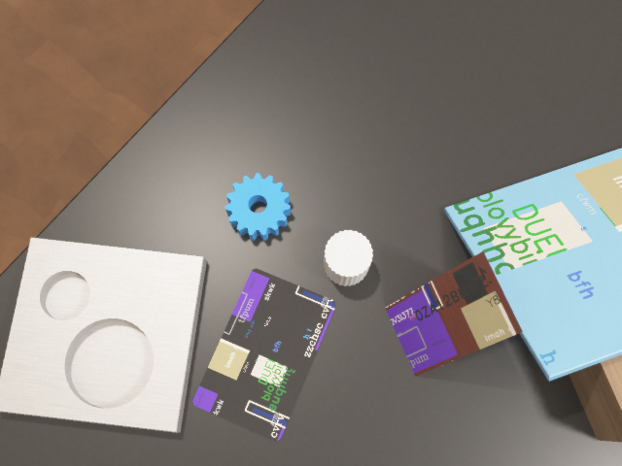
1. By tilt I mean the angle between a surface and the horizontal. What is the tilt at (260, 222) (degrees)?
0
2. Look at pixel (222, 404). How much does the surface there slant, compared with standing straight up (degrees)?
90
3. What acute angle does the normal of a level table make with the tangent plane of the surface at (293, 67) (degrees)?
90
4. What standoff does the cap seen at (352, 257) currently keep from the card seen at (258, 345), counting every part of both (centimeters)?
1.0
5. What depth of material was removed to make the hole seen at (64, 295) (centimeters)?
0.9
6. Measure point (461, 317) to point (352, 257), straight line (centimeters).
6.8
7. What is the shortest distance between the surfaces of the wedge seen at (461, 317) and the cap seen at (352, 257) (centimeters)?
2.1
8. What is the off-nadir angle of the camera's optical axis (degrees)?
15
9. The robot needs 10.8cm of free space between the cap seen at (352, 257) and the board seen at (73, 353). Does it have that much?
No
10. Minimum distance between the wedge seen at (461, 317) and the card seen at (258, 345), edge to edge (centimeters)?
2.9
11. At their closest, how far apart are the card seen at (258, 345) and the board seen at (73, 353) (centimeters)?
0.5
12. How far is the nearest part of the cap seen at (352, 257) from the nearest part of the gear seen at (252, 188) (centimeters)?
2.9
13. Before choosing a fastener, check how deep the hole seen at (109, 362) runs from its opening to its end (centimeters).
1.0
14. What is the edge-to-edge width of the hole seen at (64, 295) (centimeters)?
2.9
